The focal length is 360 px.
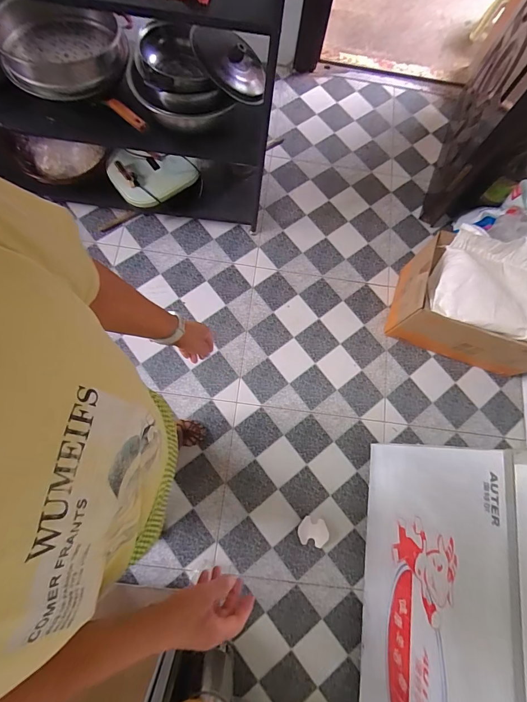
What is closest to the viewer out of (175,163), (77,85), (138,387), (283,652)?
(138,387)

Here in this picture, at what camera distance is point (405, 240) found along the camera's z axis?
1.65 m

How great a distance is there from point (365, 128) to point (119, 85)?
1197mm

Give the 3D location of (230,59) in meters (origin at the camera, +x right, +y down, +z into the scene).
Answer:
(-0.106, -0.924, 1.105)

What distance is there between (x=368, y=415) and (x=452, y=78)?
184.0 cm

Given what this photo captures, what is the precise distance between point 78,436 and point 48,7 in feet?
4.89

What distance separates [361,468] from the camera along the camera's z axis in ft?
4.49

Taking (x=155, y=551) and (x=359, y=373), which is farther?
(x=359, y=373)

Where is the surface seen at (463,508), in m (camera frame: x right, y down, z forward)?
(0.438, 0.345, 0.788)

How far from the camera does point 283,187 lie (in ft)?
5.39

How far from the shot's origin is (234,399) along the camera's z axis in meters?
1.41

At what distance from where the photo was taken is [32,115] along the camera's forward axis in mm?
1139

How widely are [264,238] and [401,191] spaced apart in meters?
0.70

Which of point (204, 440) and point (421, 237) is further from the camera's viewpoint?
point (421, 237)

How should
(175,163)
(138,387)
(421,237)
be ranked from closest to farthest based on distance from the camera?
(138,387) → (175,163) → (421,237)

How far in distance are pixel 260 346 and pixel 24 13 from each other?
130.6 centimetres

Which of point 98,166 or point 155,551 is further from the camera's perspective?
point 98,166

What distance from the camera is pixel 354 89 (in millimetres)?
1806

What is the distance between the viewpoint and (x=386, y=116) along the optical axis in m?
1.78

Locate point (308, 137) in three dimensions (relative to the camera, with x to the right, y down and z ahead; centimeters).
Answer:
(22.3, -106.1, 174.5)

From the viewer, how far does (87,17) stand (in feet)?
3.58

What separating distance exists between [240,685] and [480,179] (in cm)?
201.8

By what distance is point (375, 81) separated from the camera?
72.90 inches
